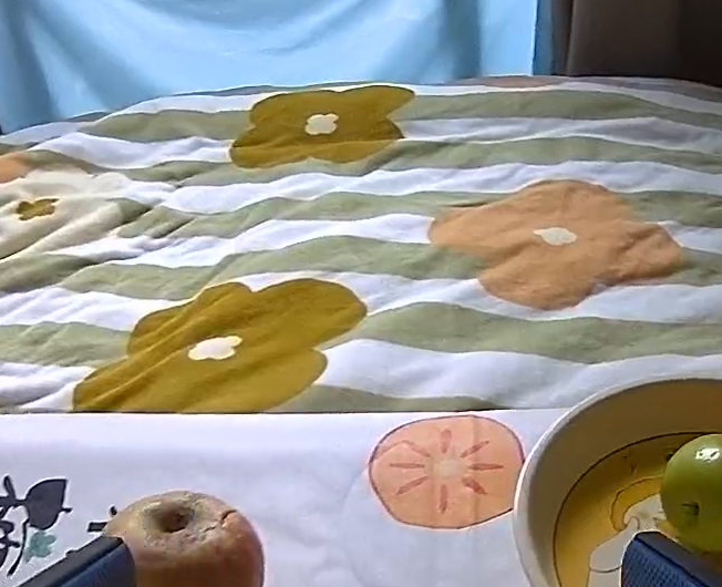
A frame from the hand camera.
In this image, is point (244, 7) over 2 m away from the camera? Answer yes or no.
no
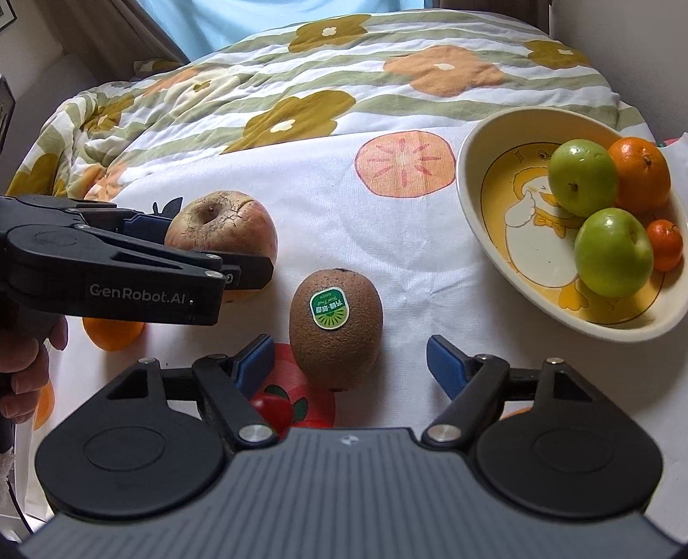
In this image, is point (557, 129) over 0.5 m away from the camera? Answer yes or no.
no
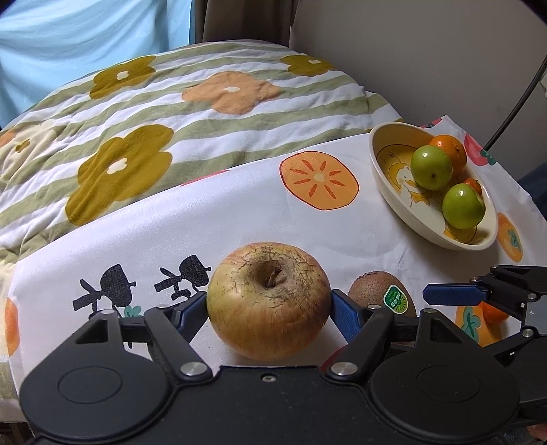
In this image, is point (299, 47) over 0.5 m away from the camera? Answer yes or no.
yes
